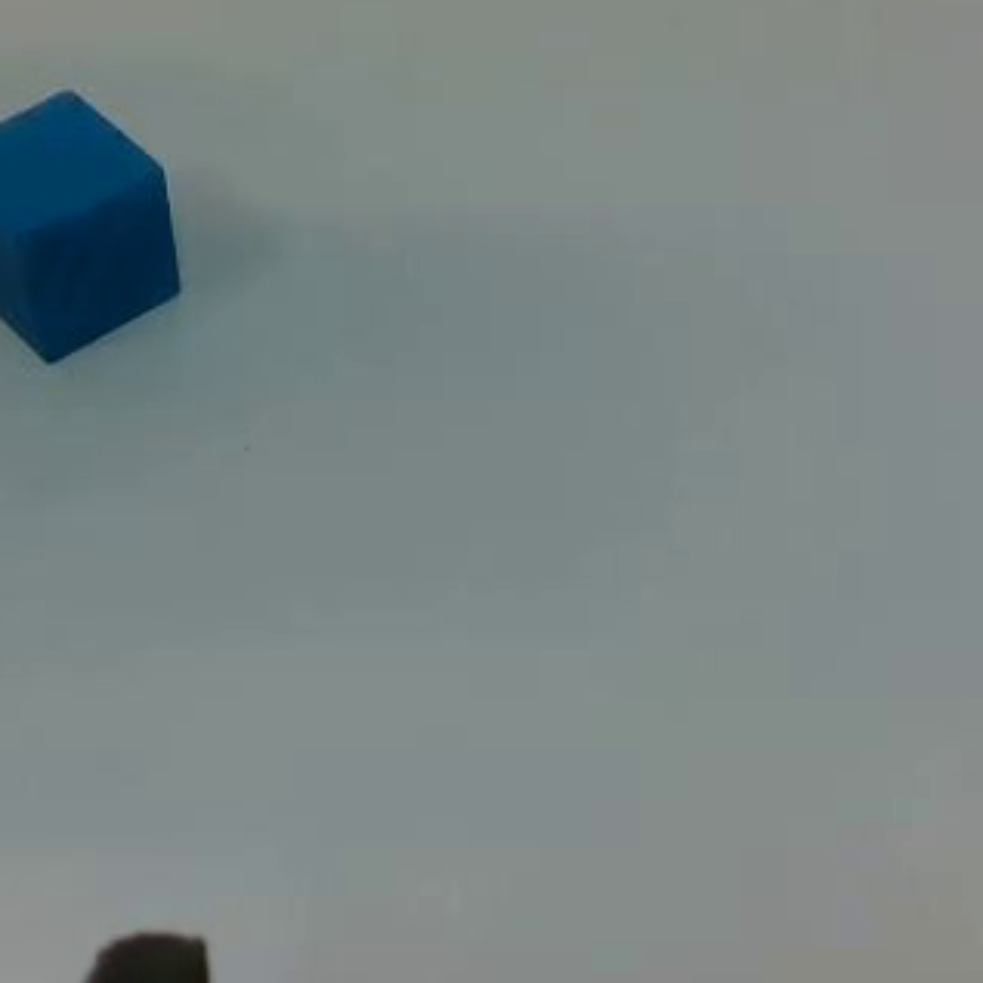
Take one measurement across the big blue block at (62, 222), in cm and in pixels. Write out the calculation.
Actual size ~ 6.6 cm
Edge pixels: (10, 117), (113, 325)
Size in the image = sqrt((113 - 10)**2 + (325 - 117)**2) = 232 px
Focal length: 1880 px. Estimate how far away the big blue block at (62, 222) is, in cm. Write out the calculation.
Distance from the camera = focal length * actual size / size in the image = 1880 * 6.6 / 232 = 53.5 cm
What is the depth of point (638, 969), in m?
0.421
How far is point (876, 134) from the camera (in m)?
0.604
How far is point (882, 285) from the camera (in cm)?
55.9
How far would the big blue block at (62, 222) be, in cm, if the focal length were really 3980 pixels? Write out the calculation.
Distance from the camera = focal length * actual size / size in the image = 3980 * 6.6 / 232 = 113.2 cm
